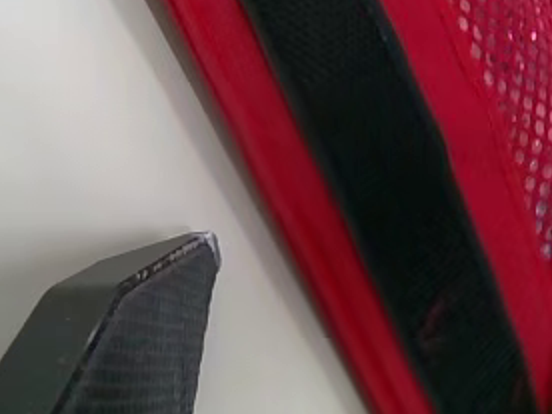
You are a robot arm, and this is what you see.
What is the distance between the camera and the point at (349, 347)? 11.1 cm
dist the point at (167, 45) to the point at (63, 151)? 2.2 cm
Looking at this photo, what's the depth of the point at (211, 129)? 10.8 cm
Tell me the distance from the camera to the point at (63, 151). 9.5 cm
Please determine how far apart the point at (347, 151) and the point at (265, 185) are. 1.3 cm
